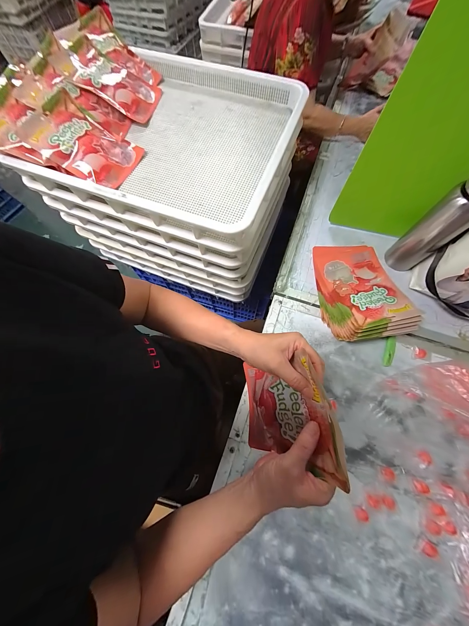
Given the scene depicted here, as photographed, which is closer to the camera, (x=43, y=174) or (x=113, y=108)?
(x=43, y=174)

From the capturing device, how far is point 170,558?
0.858ft

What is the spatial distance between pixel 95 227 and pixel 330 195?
74.2 centimetres

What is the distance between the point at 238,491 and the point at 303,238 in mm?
607

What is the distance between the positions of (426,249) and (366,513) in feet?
1.872

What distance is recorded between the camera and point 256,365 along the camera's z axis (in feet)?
0.979

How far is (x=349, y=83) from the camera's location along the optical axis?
81.0cm

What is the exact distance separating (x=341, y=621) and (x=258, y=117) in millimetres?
1073

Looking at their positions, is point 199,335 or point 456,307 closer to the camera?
point 199,335

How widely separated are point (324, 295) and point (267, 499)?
0.439m

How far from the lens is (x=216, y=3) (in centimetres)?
89.6

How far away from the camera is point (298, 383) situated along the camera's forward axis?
0.896 feet

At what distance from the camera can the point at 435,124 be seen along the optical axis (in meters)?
0.462

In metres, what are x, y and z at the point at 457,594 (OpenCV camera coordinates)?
(0.383, 0.482, 0.360)

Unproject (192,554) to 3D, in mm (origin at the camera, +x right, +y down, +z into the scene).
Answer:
(-52, 300, 262)

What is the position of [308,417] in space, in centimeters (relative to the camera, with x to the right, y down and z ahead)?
(9.6, 13.4, 27.1)

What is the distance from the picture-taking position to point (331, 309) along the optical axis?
20.34 inches

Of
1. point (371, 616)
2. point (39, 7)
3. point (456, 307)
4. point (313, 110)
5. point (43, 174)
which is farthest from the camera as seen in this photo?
point (39, 7)

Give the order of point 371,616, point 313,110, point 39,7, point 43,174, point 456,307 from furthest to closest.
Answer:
point 39,7 > point 313,110 > point 456,307 > point 43,174 > point 371,616

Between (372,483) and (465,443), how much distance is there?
21.0 cm

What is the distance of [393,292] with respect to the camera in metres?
0.508

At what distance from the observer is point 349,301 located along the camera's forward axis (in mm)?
504

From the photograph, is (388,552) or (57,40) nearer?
(388,552)
